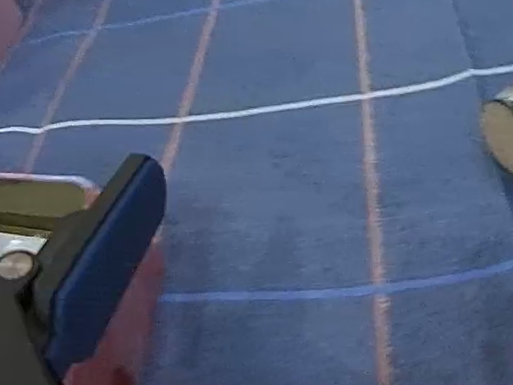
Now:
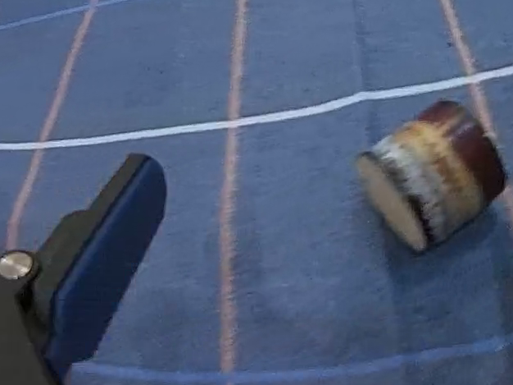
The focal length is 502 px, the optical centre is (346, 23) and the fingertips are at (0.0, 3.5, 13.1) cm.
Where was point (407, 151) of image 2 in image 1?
out of view
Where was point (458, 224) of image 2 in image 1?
out of view
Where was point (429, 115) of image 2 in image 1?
out of view
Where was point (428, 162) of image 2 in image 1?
out of view
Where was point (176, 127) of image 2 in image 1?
[314, 100]
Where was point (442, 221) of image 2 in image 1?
out of view
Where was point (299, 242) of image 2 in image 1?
[432, 180]
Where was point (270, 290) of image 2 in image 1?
[411, 217]
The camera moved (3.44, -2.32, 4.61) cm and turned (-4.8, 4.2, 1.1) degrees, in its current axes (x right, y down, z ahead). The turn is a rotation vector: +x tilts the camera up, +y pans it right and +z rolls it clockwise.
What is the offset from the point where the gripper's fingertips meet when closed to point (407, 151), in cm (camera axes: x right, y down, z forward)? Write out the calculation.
In image 1: out of view, so can't triangulate
Depth ≈ 12.6 cm
Right of the camera = (x − centre x) × depth ÷ focal length = (407 − 346) × 12.6 ÷ 502 = 1.5 cm
Down from the camera = (y − centre y) × depth ÷ focal length = (151 − 23) × 12.6 ÷ 502 = 3.2 cm
From the fingertips = (right, down, depth) − fingertips = (1.5, 3.2, 12.6) − (0.0, 3.5, 13.1) = (1.5, -0.3, -0.5) cm
Between the fingers? yes
